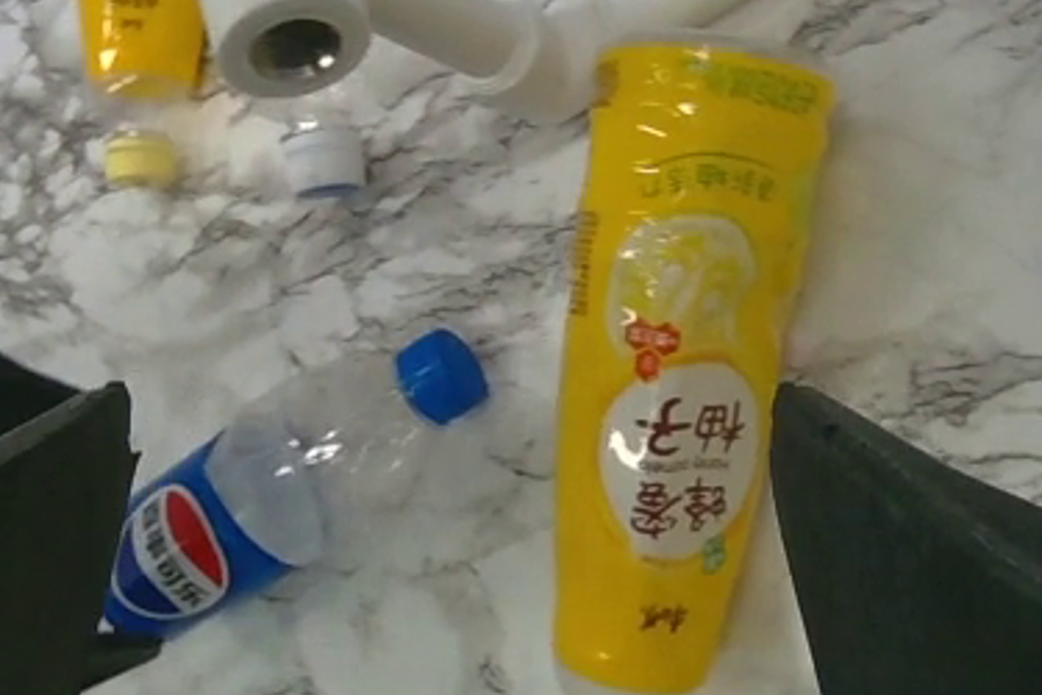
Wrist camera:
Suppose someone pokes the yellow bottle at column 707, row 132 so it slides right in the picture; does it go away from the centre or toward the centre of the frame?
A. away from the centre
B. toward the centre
A
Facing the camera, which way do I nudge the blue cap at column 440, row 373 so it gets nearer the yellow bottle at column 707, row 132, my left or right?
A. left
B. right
A
